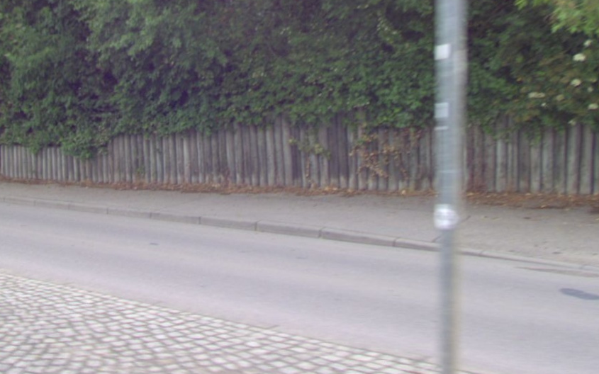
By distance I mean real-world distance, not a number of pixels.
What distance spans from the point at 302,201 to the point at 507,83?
11.6 ft

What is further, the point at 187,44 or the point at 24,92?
the point at 24,92

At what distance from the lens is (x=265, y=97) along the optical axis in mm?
12682

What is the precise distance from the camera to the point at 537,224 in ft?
31.5

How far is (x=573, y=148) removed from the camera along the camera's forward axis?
453 inches

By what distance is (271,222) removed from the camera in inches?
389

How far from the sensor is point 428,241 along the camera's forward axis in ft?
29.1

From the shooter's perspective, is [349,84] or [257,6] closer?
[349,84]

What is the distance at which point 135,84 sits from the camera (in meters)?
13.6

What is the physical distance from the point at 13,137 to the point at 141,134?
3.91 m

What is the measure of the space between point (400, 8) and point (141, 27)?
450 cm

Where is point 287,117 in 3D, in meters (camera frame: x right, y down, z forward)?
(-0.24, -1.19, 12.66)

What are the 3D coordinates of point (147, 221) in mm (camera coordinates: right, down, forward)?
(-2300, 515, 10580)

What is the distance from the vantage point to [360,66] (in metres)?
11.6

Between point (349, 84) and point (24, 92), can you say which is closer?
point (349, 84)

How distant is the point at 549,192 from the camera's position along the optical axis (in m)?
11.6

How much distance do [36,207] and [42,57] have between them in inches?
125

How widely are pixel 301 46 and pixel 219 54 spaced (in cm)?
141

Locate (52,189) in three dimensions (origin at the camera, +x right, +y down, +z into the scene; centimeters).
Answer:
(-505, 8, 1398)

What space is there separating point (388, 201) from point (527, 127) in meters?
2.40

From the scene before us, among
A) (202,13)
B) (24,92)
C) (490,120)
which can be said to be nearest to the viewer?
(490,120)

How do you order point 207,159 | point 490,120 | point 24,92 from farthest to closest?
point 24,92 → point 207,159 → point 490,120

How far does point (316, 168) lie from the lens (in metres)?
12.6
